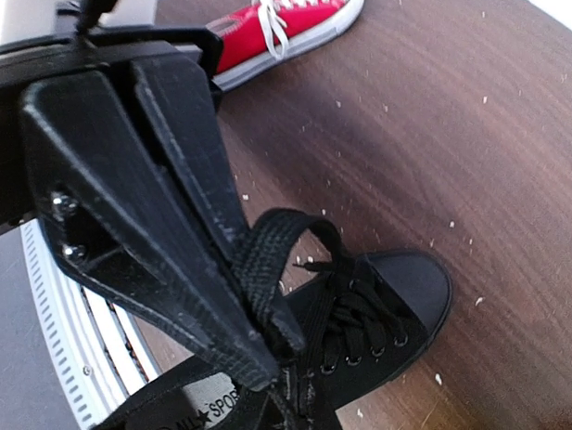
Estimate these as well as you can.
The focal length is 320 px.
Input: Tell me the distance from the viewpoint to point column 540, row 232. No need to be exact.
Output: 0.21 m
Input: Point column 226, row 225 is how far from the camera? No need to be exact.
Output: 0.06 m
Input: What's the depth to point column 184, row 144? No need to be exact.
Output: 0.06 m
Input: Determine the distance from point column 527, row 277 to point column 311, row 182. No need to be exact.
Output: 0.21 m
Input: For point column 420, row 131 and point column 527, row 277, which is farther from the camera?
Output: Point column 420, row 131
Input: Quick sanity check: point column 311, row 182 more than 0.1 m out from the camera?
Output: Yep
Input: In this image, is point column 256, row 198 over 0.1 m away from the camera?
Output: Yep
